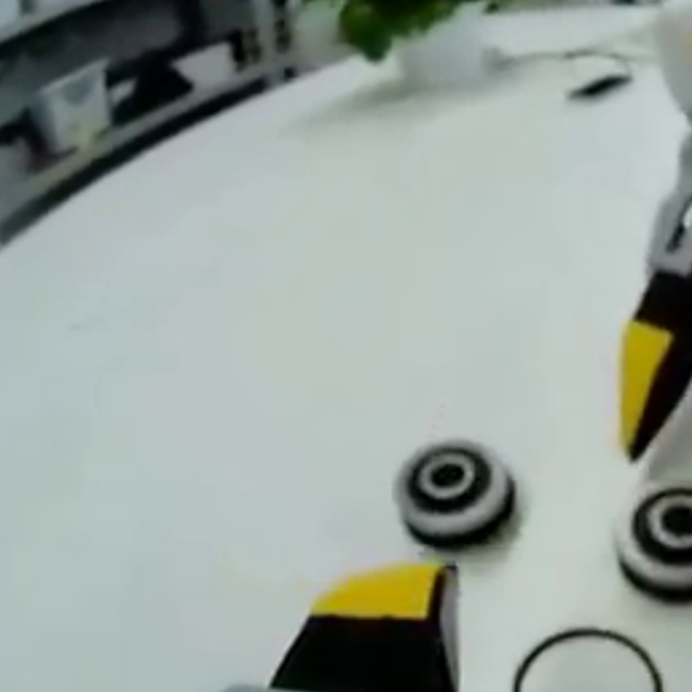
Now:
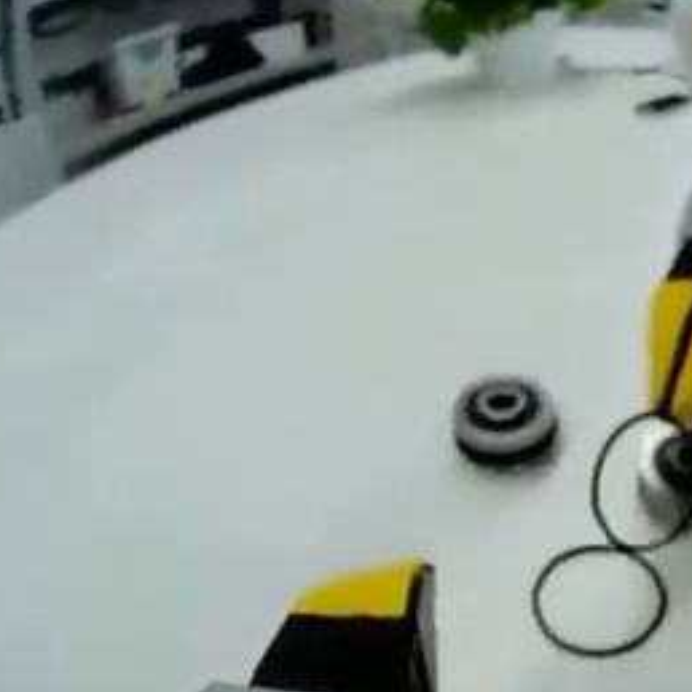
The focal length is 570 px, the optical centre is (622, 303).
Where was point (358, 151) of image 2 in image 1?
[285, 177]
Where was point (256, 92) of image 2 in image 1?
[187, 121]
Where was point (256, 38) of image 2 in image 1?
[182, 65]
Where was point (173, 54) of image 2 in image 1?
[101, 92]
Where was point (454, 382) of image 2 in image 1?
[399, 451]
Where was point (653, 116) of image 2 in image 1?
[588, 102]
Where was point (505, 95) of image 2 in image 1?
[435, 96]
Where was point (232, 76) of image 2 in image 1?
[162, 107]
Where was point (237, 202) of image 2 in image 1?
[166, 250]
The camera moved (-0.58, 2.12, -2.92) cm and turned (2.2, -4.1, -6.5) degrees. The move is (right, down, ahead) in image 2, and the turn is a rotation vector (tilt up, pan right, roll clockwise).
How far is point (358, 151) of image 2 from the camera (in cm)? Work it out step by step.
Same point in image 1: (285, 177)
Lens distortion: too large to triangulate
Estimated depth ≈ 58.9 cm
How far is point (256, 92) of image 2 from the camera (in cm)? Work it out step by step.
Same point in image 1: (187, 121)
Lens distortion: too large to triangulate
Estimated depth ≈ 207.7 cm
